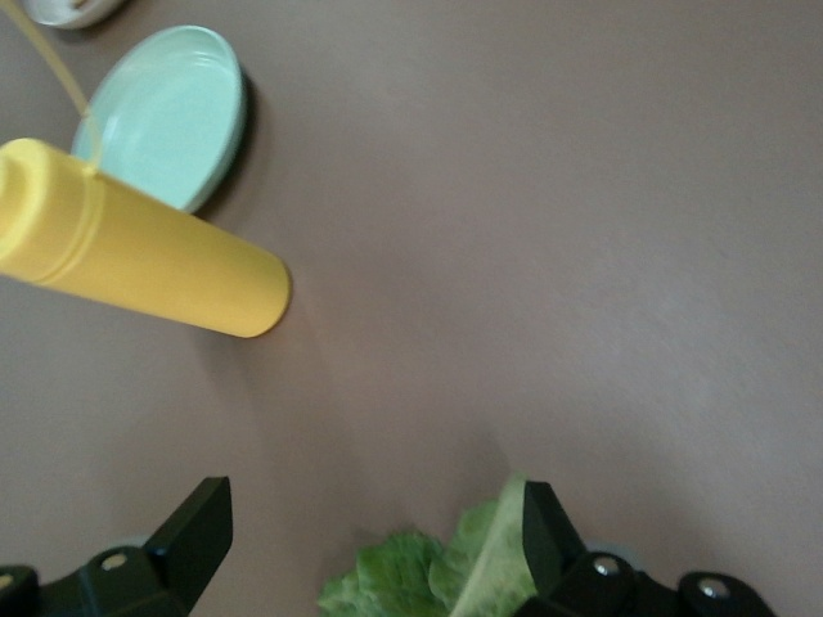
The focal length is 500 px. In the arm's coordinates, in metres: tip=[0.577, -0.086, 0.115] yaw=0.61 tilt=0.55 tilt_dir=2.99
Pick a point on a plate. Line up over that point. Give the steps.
Plate: at (170, 106)
Spot straight below the gripper: (481, 470)
Offset right in the image: about -0.268 m
Offset up in the image: about 0.308 m
Image right, in the arm's axes = (cos(yaw), sin(yaw)) = (cos(0.61), sin(0.61)) = (0.820, 0.573)
Image up, in the arm's axes = (-sin(yaw), cos(yaw)) = (-0.573, 0.820)
Move = offset right * image right + offset up * image up = -0.268 * (0.820, 0.573) + 0.308 * (-0.573, 0.820) = (-0.396, 0.099) m
Goal = tip + move = (0.577, -0.086) + (-0.396, 0.099) = (0.181, 0.013) m
Distance to move = sqrt((-0.396)^2 + 0.099^2) = 0.408 m
Lined up to begin with (within 0.02 m)? 0.408 >= 0.02, so no
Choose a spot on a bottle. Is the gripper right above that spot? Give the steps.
Bottle: at (81, 234)
Spot straight below the gripper: (481, 470)
Offset right in the image: about -0.131 m
Offset up in the image: about 0.105 m
Image right, in the arm's axes = (cos(yaw), sin(yaw)) = (cos(0.61), sin(0.61)) = (0.820, 0.573)
Image up, in the arm's axes = (-sin(yaw), cos(yaw)) = (-0.573, 0.820)
Move = offset right * image right + offset up * image up = -0.131 * (0.820, 0.573) + 0.105 * (-0.573, 0.820) = (-0.168, 0.011) m
Goal = tip + move = (0.577, -0.086) + (-0.168, 0.011) = (0.409, -0.075) m
Distance to move = sqrt((-0.168)^2 + 0.011^2) = 0.168 m
Lined up (within 0.02 m)? 0.168 >= 0.02, so no
